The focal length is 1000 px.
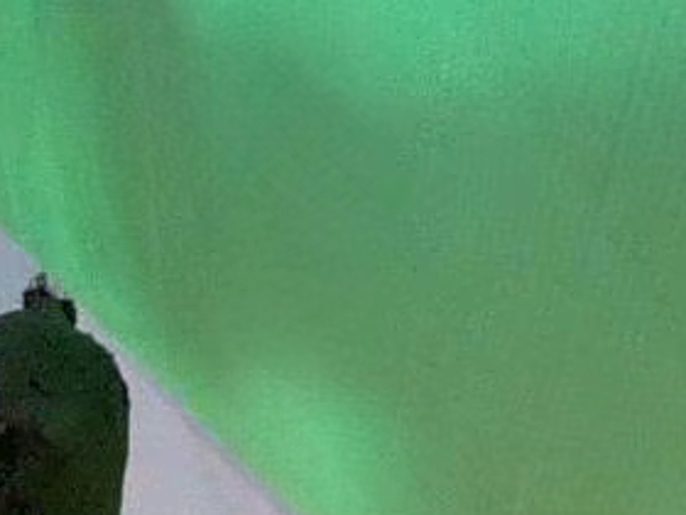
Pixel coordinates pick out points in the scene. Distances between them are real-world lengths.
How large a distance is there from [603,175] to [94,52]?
0.192 meters

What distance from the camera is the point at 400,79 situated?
0.212m

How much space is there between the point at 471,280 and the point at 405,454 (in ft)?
0.234

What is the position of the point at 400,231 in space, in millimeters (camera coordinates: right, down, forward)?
(13, -6, 232)

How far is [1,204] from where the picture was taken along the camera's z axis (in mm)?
450

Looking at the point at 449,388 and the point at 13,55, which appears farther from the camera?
the point at 13,55

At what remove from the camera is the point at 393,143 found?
0.221 m

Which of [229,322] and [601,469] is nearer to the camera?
[601,469]

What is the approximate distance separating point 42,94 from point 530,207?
0.737ft

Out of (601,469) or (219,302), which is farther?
(219,302)

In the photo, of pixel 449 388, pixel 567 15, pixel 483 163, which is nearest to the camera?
pixel 567 15

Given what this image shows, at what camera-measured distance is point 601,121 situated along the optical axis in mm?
175

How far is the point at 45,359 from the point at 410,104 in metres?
0.135

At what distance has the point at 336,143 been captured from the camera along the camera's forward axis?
23.7cm

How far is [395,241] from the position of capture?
0.768ft

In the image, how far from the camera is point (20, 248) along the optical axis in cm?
45.5

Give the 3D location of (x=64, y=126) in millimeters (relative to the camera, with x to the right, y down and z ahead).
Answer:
(-98, -46, 358)

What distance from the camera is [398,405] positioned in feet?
0.856

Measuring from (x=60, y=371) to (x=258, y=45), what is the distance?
0.554ft

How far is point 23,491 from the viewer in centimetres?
7.4

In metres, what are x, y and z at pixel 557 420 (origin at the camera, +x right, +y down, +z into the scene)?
(0.047, 0.036, 0.214)

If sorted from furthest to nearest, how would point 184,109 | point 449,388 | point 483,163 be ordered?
point 184,109 → point 449,388 → point 483,163
